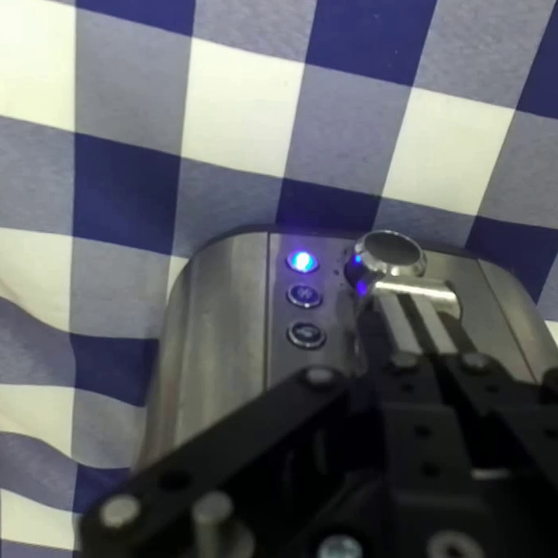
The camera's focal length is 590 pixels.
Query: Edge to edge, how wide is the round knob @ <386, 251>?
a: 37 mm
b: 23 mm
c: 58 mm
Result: b
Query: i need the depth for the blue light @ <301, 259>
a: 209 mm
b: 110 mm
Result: a
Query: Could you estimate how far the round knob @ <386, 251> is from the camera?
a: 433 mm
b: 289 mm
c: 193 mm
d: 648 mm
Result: c
